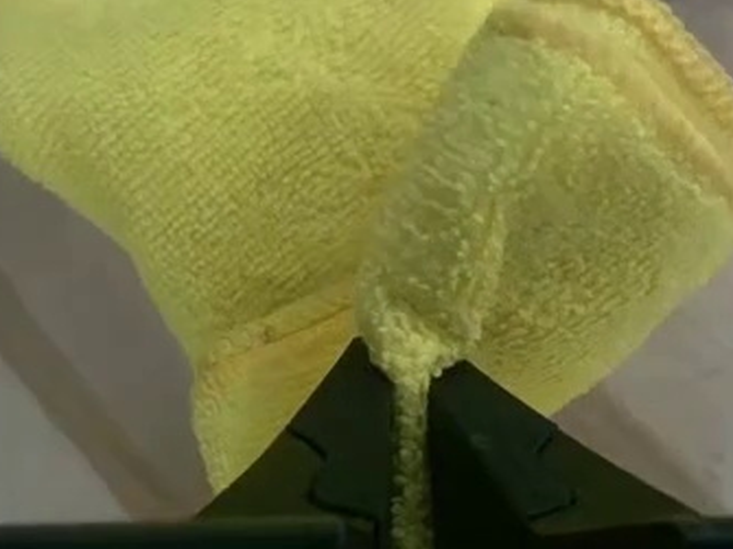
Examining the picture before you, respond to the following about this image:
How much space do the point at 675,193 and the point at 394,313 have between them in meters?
0.043

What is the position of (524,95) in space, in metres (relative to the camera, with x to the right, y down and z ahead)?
(0.021, -0.024, 0.096)

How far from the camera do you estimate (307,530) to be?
36 millimetres

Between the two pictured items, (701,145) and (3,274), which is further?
(3,274)

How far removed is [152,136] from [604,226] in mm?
78

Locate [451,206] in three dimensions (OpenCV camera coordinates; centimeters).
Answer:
(1.1, -0.9, 9.6)

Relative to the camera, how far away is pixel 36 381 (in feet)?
0.492

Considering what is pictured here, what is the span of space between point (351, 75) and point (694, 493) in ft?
0.340

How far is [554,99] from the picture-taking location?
9.5 cm

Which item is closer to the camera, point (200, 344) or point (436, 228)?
point (436, 228)

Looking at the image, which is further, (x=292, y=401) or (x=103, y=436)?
(x=103, y=436)

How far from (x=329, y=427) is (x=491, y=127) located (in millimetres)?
47

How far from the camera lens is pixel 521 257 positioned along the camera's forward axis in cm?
10.0

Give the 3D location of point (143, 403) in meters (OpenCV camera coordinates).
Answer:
(-0.046, 0.027, 0.148)

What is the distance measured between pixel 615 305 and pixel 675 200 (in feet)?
0.057

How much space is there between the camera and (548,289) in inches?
4.07

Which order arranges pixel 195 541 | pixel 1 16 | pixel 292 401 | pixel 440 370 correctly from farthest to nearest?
pixel 1 16
pixel 292 401
pixel 440 370
pixel 195 541

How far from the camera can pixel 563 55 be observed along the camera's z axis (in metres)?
0.096

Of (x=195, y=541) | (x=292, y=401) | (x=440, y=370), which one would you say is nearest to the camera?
(x=195, y=541)

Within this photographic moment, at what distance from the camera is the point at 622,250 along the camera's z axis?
104 millimetres

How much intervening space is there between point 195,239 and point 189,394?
0.039 meters

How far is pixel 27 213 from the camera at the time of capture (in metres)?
0.154

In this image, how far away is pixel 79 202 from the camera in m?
0.130
